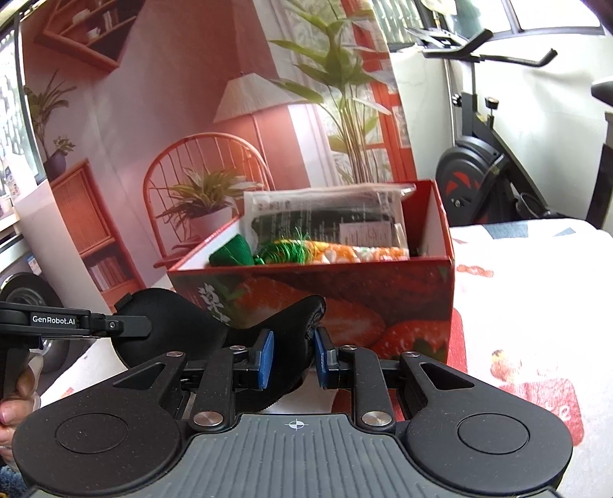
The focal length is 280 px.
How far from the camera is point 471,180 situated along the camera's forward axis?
0.919m

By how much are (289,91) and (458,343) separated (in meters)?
0.803

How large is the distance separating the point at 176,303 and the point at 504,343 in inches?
13.38

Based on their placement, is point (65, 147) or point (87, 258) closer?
point (65, 147)

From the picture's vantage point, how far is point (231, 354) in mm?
93

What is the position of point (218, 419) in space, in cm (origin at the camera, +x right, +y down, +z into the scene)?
(-1.7, 3.4, 5.7)

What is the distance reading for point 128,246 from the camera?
0.867 metres

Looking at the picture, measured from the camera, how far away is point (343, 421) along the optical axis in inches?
2.27

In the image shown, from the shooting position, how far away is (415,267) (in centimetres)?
19.9

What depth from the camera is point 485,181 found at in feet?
2.669

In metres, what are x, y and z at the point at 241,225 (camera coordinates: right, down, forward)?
(-0.081, -0.069, 0.455)

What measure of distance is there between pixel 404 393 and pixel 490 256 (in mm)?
407

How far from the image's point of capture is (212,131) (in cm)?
76.7

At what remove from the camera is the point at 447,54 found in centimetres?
54.3

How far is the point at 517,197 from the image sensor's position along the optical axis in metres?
0.741

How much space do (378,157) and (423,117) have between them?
0.553m

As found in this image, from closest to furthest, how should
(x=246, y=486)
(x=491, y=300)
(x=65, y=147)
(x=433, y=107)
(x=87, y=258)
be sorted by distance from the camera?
(x=246, y=486)
(x=491, y=300)
(x=65, y=147)
(x=87, y=258)
(x=433, y=107)

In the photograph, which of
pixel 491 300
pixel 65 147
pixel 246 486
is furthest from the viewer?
pixel 65 147

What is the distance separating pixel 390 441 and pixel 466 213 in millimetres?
1223

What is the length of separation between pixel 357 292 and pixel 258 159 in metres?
0.714

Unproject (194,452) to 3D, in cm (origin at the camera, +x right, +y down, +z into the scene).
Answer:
(-1.9, 3.6, 4.6)

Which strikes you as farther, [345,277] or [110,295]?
[110,295]

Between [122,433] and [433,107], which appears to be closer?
[122,433]
